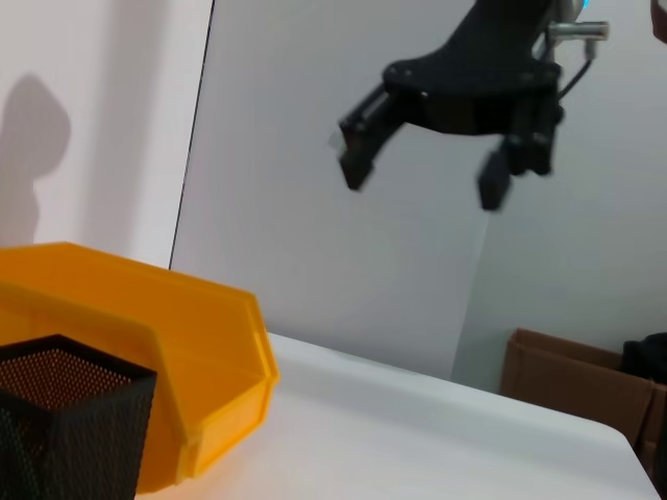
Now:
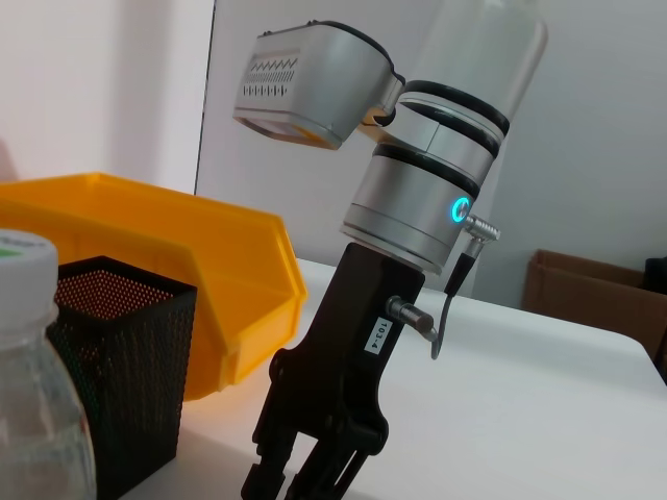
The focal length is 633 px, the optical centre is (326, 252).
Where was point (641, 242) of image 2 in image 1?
[618, 324]
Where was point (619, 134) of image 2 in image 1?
[594, 218]
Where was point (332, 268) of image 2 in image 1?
[308, 346]
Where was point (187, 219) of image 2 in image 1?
[155, 294]
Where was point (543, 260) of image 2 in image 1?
[522, 340]
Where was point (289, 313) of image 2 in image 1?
[258, 397]
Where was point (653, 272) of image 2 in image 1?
[632, 355]
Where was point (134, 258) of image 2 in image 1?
[94, 337]
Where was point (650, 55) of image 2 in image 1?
[623, 144]
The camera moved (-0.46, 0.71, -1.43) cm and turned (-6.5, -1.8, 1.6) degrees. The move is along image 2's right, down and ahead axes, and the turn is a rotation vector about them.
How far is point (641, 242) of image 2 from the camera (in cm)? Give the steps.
In image 1: (618, 324)
Lens distortion: small
Corrected for the turn = (618, 324) rotated by (6.5, 1.8, -1.6) degrees = (642, 244)
Disparity in y = 244 − 242 = 2 px, too small to triangulate
Depth by eye ≈ 290.6 cm
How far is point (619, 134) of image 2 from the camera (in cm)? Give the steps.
In image 1: (594, 218)
Lens distortion: small
Corrected for the turn = (594, 218) rotated by (6.5, 1.8, -1.6) degrees = (619, 136)
Disparity in y = 136 − 134 = 2 px, too small to triangulate
Depth by eye ≈ 282.5 cm
